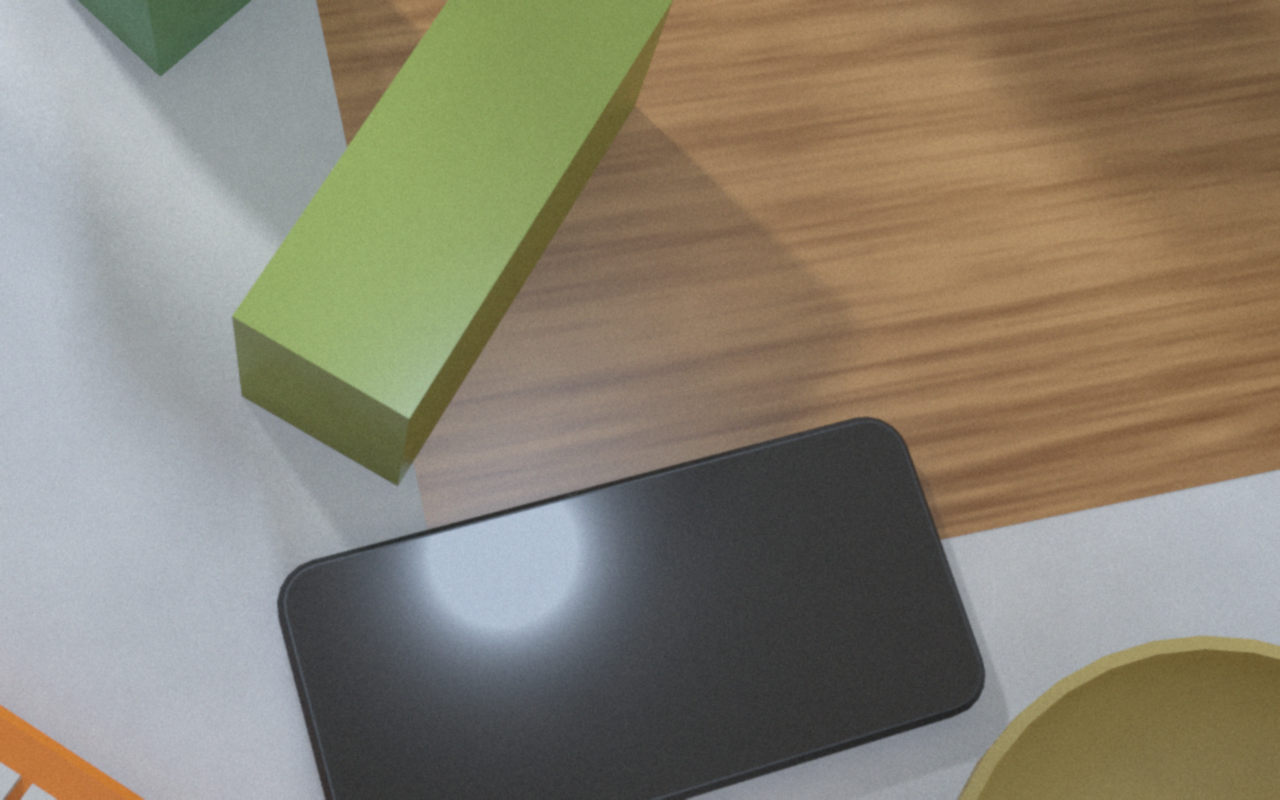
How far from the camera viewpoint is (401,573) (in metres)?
0.415

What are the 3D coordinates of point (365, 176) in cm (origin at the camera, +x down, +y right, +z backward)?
(-4.7, -5.7, -39.2)

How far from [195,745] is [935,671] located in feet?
0.543

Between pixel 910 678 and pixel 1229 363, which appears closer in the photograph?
pixel 910 678

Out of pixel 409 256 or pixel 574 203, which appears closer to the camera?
pixel 409 256

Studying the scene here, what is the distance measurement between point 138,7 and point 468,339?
109 mm

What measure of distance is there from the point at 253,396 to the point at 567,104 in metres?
0.097

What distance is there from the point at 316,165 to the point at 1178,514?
226 mm

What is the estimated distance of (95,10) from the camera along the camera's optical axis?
44.7 cm

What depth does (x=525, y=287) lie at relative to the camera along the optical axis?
448 mm

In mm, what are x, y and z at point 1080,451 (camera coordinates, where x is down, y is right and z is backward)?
(13, 108, -460)

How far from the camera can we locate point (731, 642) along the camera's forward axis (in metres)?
0.422

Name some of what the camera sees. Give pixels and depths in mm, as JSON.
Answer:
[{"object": "block", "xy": [438, 218], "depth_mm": 392}]

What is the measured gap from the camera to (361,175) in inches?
15.42

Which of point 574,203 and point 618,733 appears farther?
point 574,203

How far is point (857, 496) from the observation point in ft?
1.436

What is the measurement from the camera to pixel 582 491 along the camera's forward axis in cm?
42.8

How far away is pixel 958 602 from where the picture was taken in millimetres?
434
